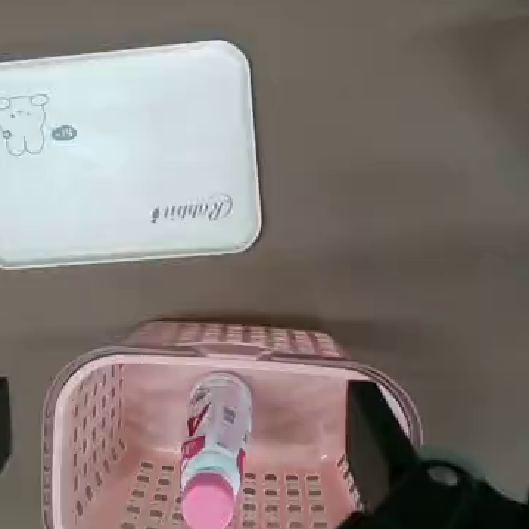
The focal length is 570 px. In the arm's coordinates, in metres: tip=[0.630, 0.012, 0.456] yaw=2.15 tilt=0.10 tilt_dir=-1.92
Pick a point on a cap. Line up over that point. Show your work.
Cap: at (207, 504)
Where the gripper would land: (237, 230)
Offset right in the picture ≈ -0.016 m
Offset up in the picture ≈ -0.184 m
Picture right, in the arm's axes = (cos(yaw), sin(yaw)) = (cos(2.15), sin(2.15)) = (-0.547, 0.837)
Picture up, in the arm's axes = (-sin(yaw), cos(yaw)) = (-0.837, -0.547)
Move = offset right × picture right + offset up × picture up = -0.016 × (-0.547, 0.837) + (-0.184) × (-0.837, -0.547) = (0.163, 0.087) m
Target = tip + move = (0.630, 0.012) + (0.163, 0.087) = (0.793, 0.099) m
Distance to move = √(0.163² + 0.087²) = 0.185 m
Lined up before the move (within 0.02 m)? 0.185 ≥ 0.02, so no
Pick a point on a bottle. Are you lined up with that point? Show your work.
Bottle: at (220, 400)
Where the gripper would land: (237, 230)
Offset right in the picture ≈ -0.015 m
Offset up in the picture ≈ -0.154 m
Picture right, in the arm's axes = (cos(yaw), sin(yaw)) = (cos(2.15), sin(2.15)) = (-0.547, 0.837)
Picture up, in the arm's axes = (-sin(yaw), cos(yaw)) = (-0.837, -0.547)
Move = offset right × picture right + offset up × picture up = -0.015 × (-0.547, 0.837) + (-0.154) × (-0.837, -0.547) = (0.137, 0.072) m
Target = tip + move = (0.630, 0.012) + (0.137, 0.072) = (0.767, 0.084) m
Distance to move = √(0.137² + 0.072²) = 0.155 m
Lined up (within 0.02 m)? 0.155 ≥ 0.02, so no
